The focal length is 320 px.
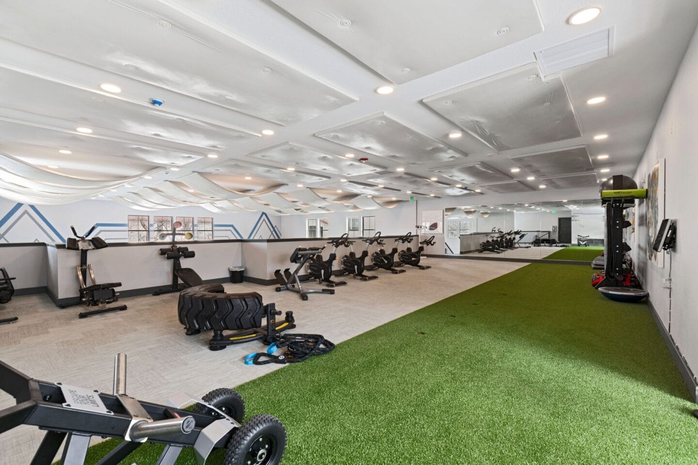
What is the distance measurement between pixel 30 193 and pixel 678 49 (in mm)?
13022

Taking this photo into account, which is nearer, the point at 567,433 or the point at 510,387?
the point at 567,433

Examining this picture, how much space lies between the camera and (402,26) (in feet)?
8.46

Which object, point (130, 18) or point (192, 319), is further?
point (192, 319)

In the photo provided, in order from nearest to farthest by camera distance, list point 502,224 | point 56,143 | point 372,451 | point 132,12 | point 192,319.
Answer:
point 372,451 < point 132,12 < point 192,319 < point 56,143 < point 502,224

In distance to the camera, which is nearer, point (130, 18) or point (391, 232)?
point (130, 18)

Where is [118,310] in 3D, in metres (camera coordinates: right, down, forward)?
(-3.63, 1.22, 4.97)

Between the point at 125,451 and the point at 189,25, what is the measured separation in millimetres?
2905

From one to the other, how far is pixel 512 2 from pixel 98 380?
4.48 metres

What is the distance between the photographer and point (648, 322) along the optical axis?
14.0ft

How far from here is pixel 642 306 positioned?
5082mm

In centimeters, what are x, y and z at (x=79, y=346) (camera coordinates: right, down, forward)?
(-299, 126, 350)

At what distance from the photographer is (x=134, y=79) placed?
3.46 m

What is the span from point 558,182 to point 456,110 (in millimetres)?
8044

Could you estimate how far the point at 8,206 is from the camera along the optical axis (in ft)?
41.4

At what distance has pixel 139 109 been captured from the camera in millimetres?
4234

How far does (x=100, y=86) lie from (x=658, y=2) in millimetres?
5281

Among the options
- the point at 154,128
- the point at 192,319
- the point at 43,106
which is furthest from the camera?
the point at 154,128

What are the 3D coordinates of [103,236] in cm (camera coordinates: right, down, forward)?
(-1196, 21, 1542)

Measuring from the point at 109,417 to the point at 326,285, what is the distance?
609cm

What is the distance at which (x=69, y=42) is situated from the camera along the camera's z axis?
2.77 meters

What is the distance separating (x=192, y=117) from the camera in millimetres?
4535

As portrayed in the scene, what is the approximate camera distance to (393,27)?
259cm
